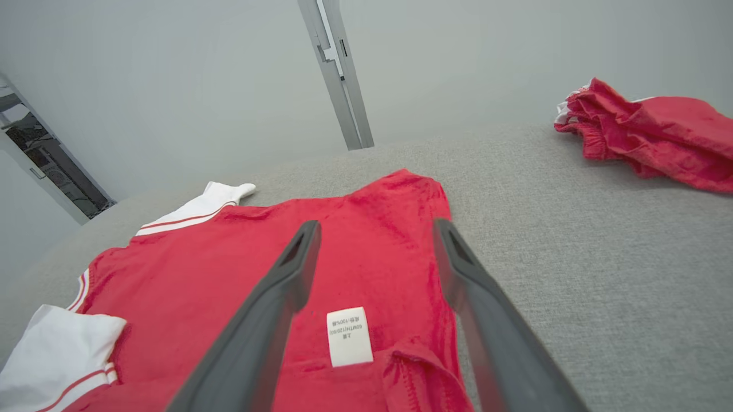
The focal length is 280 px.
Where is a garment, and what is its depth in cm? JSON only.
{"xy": [228, 269], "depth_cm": 27.7}
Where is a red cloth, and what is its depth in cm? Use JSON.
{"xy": [647, 131], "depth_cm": 22.2}
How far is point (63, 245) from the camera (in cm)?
47.3
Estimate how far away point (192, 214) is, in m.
0.375
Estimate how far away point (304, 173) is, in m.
0.425
